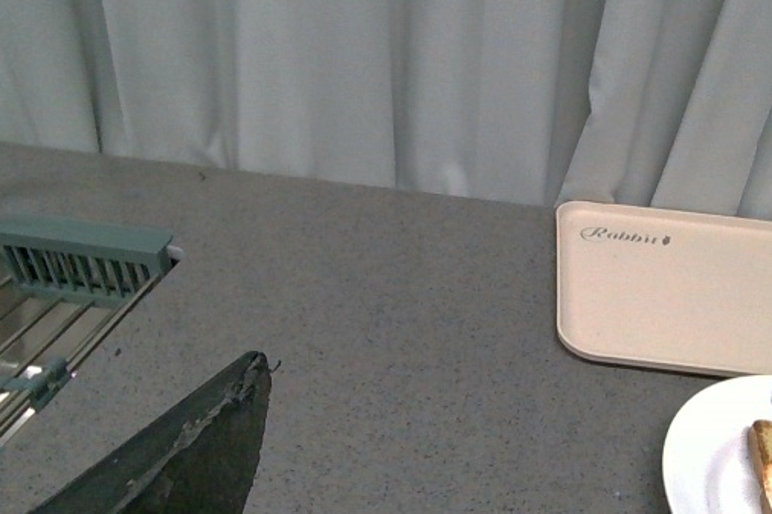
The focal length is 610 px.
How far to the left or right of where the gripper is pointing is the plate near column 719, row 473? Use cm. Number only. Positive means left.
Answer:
-16
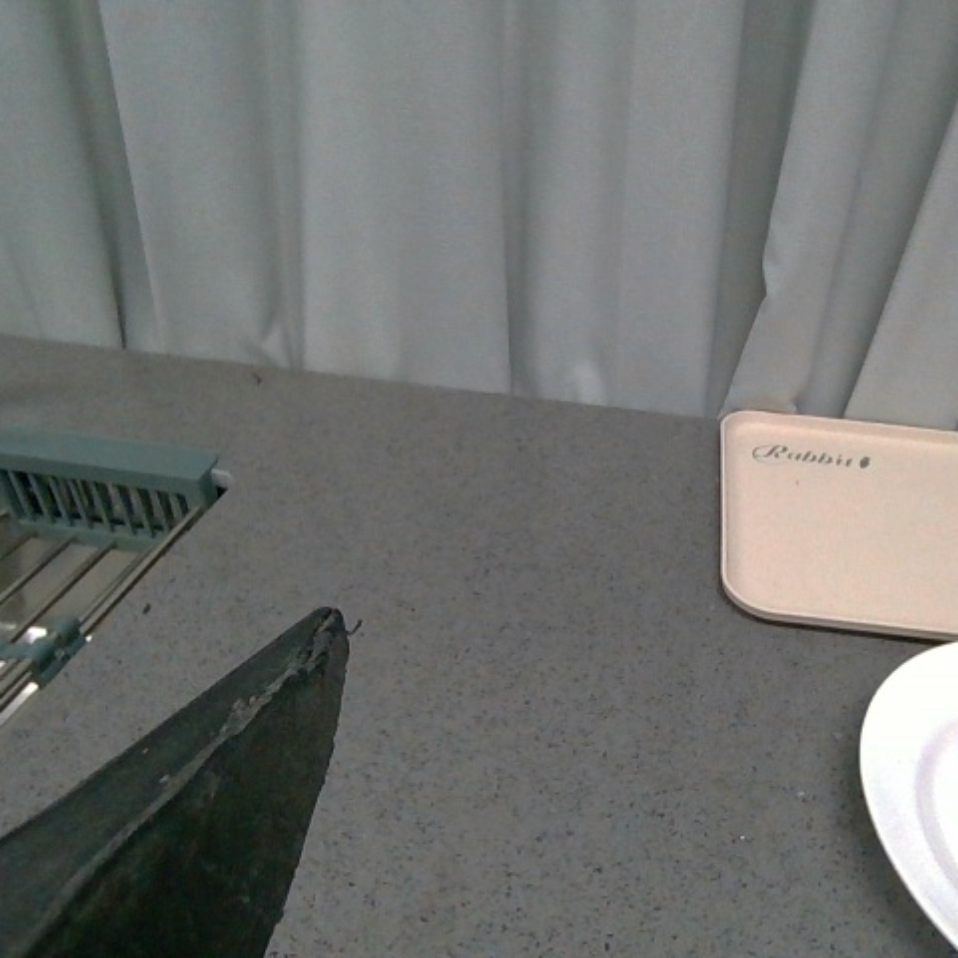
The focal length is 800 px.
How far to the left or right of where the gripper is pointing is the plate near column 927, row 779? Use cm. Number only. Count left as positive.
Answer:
-16
